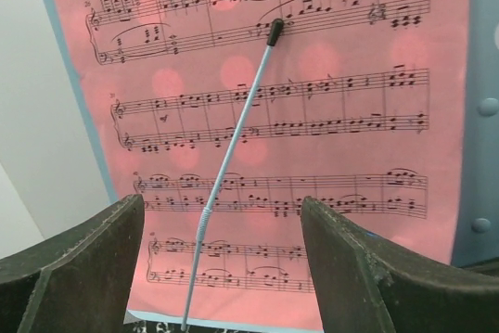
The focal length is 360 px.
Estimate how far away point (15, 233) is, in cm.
64.1
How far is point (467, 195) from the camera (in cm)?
18.8
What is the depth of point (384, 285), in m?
0.073
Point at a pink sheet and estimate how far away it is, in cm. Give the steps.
Position in the image: (354, 124)
Edges: (98, 132), (462, 132)
Apparent size = 462 - 98 = 364 px
Real size ~ 20.3 cm
Distance = focal length * real size / apparent size = 360 * 20.3 / 364 = 20.1 cm
